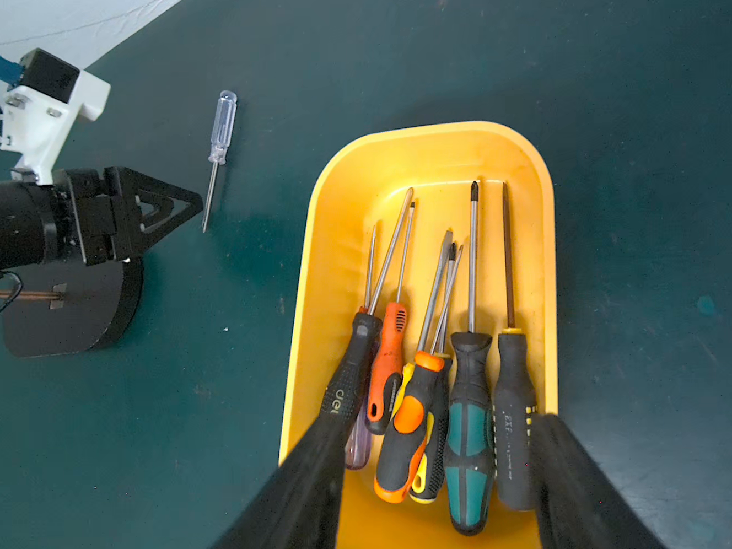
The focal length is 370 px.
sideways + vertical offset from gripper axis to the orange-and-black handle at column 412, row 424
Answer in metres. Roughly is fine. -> The gripper should go 0.01 metres to the left and 0.12 metres down.
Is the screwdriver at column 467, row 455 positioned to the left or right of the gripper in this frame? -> Looks like right.
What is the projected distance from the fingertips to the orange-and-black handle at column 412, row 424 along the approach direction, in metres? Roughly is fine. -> Roughly 0.09 metres.
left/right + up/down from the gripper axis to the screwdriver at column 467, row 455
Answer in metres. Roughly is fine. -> The in-plane displacement from the gripper axis to the screwdriver at column 467, row 455 amounts to 0.02 metres to the right and 0.13 metres down.
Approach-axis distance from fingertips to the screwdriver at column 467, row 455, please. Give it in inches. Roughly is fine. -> Roughly 3 inches.
